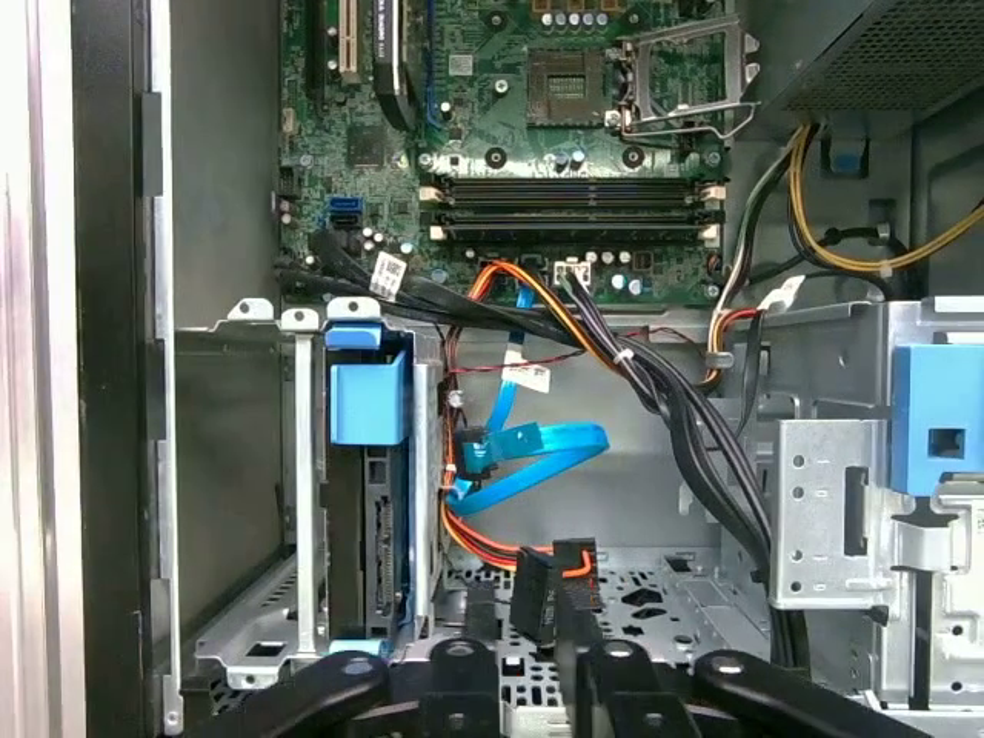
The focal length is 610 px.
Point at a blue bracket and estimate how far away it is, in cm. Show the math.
Position in the image: (938, 380)
Opposite edges: (937, 345), (937, 485)
Size in the image = 485 - 345 = 140 px
Real size ≈ 4.2 cm
Distance = focal length · real size / size in the image = 610 · 4.2 / 140 = 18.3 cm
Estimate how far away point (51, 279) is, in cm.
36.4
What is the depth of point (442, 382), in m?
0.274
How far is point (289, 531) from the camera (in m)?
0.355
